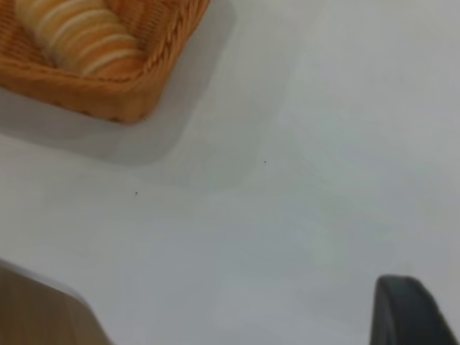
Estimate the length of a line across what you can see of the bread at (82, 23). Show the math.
Real size ≈ 6.1 cm
Opposite edges: (46, 55), (104, 5)
Apparent size = √((104 - 46)² + (55 - 5)²) = 77 px
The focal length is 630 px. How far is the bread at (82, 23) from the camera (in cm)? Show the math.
Depth = focal length × real size / apparent size = 630 × 6.1 / 77 = 49.9 cm
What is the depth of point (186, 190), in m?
0.48
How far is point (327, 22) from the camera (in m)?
0.57
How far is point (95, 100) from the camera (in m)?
0.44
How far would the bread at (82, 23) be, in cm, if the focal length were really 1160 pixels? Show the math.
Depth = focal length × real size / apparent size = 1160 × 6.1 / 77 = 91.9 cm
